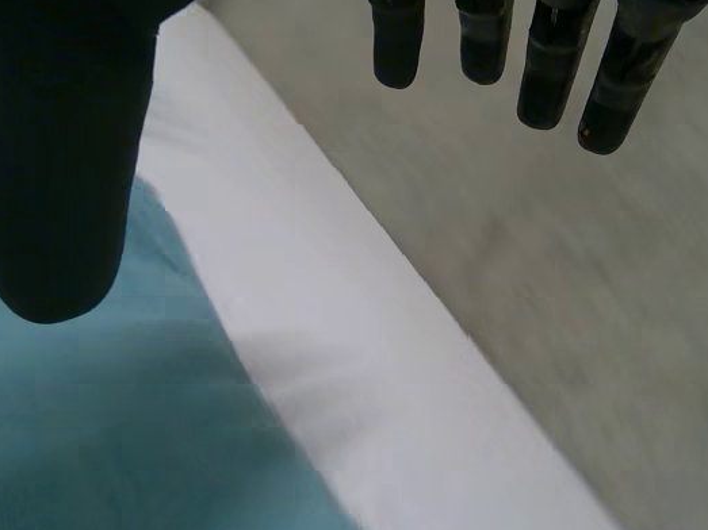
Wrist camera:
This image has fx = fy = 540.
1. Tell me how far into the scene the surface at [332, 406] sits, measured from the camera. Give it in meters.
0.398
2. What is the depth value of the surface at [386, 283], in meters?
0.594
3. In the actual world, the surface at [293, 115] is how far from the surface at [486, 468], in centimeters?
54.1
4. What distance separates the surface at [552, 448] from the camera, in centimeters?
58.5
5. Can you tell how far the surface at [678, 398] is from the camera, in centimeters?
53.2
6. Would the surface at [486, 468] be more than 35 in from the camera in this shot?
No.
